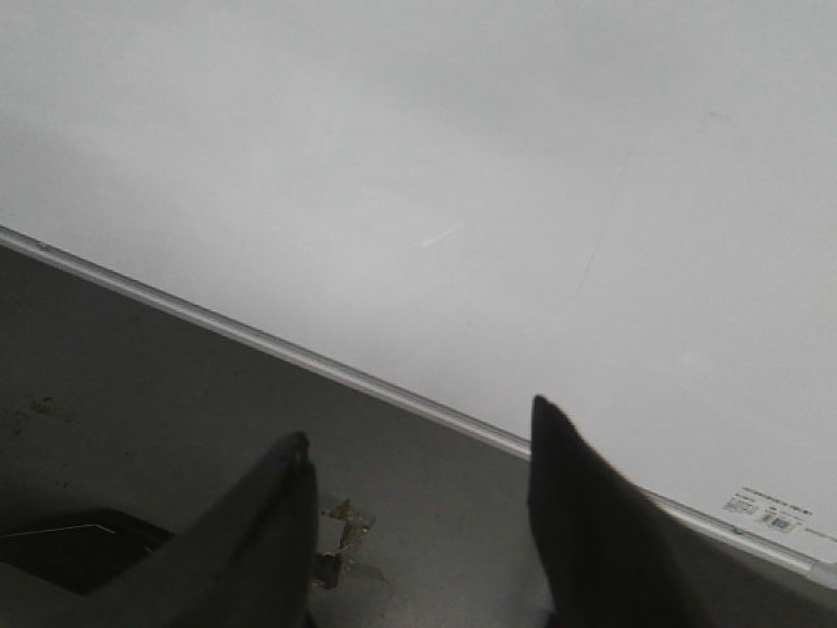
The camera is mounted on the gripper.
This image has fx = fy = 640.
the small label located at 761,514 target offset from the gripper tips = Right 21.0cm; down 19.1cm; forward 22.3cm.
